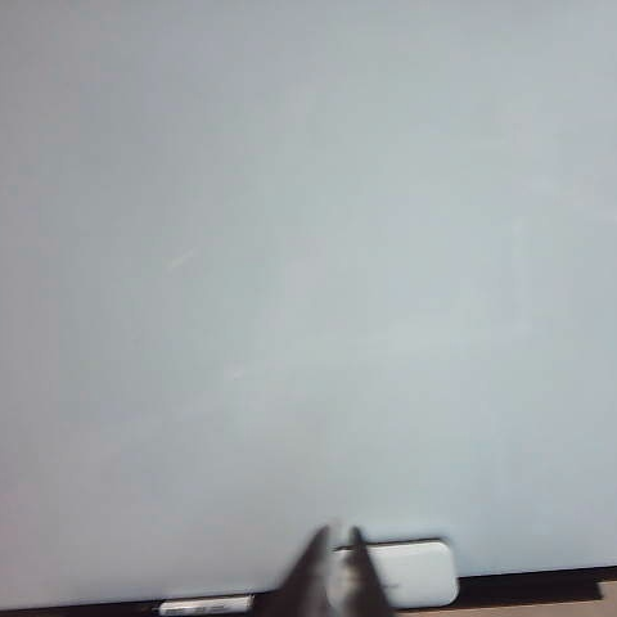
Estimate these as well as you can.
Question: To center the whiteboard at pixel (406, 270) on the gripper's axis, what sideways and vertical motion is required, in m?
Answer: right 0.011 and down 0.165

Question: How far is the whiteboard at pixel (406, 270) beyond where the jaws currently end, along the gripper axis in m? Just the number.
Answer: 0.403

